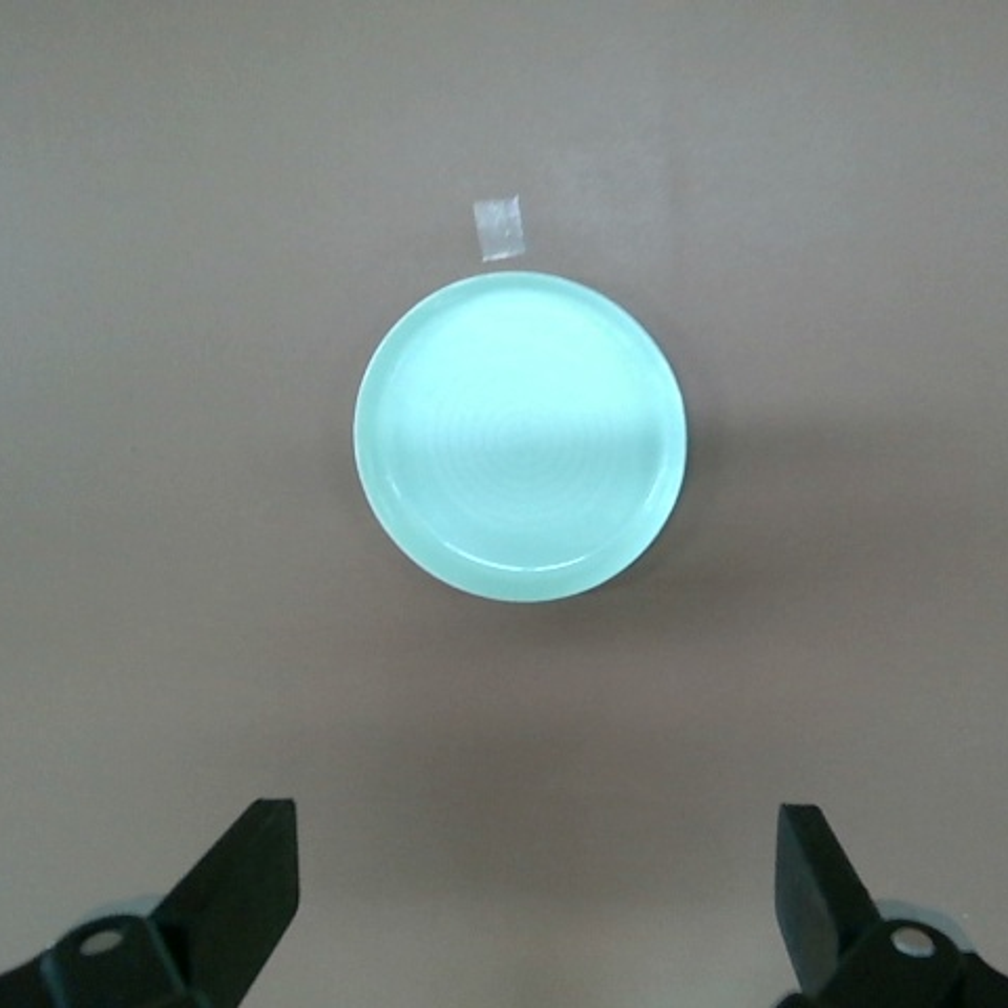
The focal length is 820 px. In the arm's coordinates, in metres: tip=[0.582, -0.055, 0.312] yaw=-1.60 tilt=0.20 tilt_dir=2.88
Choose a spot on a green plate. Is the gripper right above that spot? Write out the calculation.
Green plate: pixel (519, 433)
Where the gripper would land: (596, 469)
Error right in the picture ≈ -0.044 m
Error up in the picture ≈ 0.021 m
Picture right, in the arm's axes = (cos(yaw), sin(yaw)) = (cos(-1.60), sin(-1.60)) = (-0.029, -1.000)
Picture up, in the arm's axes = (-sin(yaw), cos(yaw)) = (1.000, -0.029)
Move = error right * picture right + error up * picture up = -0.044 * (-0.029, -1.000) + 0.021 * (1.000, -0.029) = (0.022, 0.043) m
Target = tip + move = (0.582, -0.055) + (0.022, 0.043) = (0.604, -0.012) m
Distance to move = sqrt(0.022^2 + 0.043^2) = 0.048 m
Lined up (within 0.02 m)? 0.048 >= 0.02, so no
